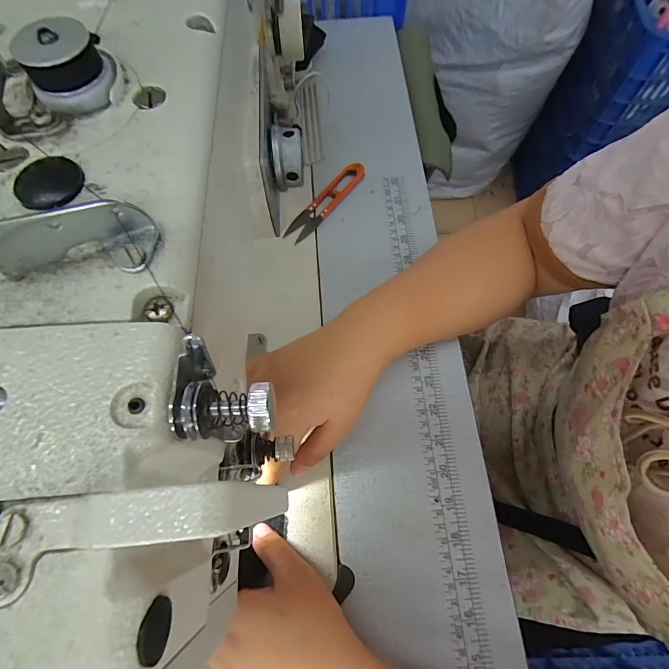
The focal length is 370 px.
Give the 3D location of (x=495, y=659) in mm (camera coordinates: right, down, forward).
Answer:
(113, 228, 252)

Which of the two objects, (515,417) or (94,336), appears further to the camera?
(515,417)

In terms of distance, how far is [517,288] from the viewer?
1.065 ft

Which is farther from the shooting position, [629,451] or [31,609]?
[629,451]

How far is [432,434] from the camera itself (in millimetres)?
314

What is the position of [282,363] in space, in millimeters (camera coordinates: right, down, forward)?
(-38, 22, 278)

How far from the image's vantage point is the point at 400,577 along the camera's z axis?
10.76 inches

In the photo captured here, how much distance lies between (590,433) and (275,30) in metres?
0.381

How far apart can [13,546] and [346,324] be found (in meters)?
0.226

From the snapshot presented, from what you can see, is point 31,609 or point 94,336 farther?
point 94,336

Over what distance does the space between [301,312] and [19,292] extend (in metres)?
0.266

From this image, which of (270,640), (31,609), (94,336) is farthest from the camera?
(270,640)

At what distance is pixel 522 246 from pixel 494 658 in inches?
12.28

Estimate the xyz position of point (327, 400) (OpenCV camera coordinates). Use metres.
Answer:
(-0.005, 0.046, 0.256)

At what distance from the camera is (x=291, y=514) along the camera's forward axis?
289 mm

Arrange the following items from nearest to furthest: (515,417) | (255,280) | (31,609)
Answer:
(31,609), (255,280), (515,417)

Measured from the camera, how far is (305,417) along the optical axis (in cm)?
25.7

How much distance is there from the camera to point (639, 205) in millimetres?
237

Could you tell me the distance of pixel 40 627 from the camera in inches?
3.02

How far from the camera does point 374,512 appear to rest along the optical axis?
29.0 cm

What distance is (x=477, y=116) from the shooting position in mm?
1103

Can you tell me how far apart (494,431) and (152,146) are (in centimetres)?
48.0

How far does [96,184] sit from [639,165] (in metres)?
0.305
